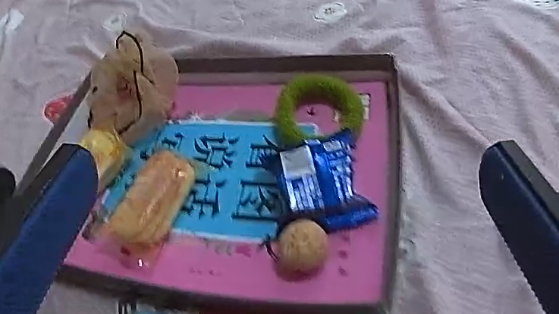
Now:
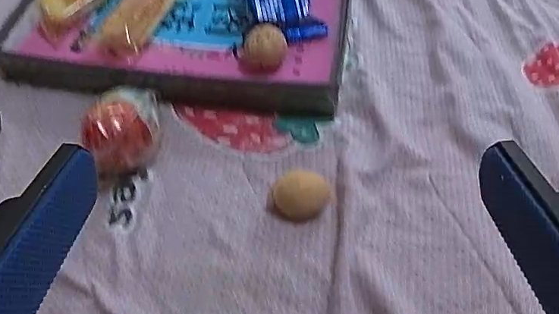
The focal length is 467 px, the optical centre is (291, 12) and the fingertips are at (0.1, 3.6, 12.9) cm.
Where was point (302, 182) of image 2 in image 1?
out of view
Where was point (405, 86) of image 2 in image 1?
[470, 276]
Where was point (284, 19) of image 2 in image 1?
[323, 206]
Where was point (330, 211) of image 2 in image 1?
out of view
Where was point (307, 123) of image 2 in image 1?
out of view
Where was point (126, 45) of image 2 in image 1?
[141, 243]
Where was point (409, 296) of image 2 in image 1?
out of view
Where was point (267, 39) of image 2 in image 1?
[303, 241]
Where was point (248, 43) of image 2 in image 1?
[282, 246]
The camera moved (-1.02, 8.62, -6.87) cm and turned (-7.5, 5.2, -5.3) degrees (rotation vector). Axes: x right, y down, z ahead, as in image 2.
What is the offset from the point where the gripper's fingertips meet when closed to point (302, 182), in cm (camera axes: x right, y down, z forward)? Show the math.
Match in image 1: out of view, so can't triangulate
Depth ≈ 25.5 cm
Right of the camera ≈ 0.6 cm
Down from the camera ≈ 9.7 cm
From the fingertips = (right, down, depth) - fingertips = (0.6, 9.7, 25.5) - (0.1, 3.6, 12.9) = (0.5, 6.1, 12.6) cm
Between the fingers? no
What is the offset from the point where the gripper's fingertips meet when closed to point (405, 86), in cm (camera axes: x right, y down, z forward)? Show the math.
Match in image 1: (470, 276)
Lens distortion: too large to triangulate
Depth ≈ 34.1 cm
Right of the camera ≈ 8.6 cm
Down from the camera ≈ 5.5 cm
From the fingertips = (right, down, depth) - fingertips = (8.6, 5.5, 34.1) - (0.1, 3.6, 12.9) = (8.5, 1.9, 21.2) cm
Between the fingers? no
